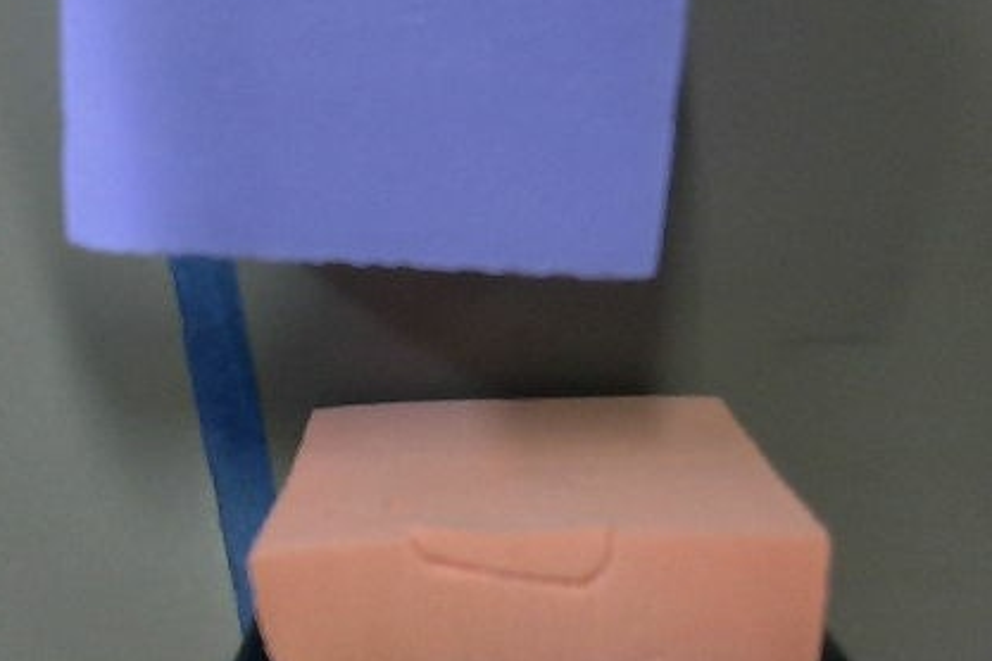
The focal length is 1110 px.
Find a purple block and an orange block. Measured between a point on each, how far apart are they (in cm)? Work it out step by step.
Purple block: at (377, 3), depth ≈ 10.3 cm
Orange block: at (541, 614), depth ≈ 10.8 cm
Difference across the image ≈ 6.0 cm
Depth difference = 10.8 - 10.3 = 0.5 cm
Distance = √(difference across the image² + depth difference²) = √(6.0² + 0.5²) = 6.0 cm
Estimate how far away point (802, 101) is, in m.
0.167
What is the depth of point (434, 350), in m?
0.173
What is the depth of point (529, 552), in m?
0.107
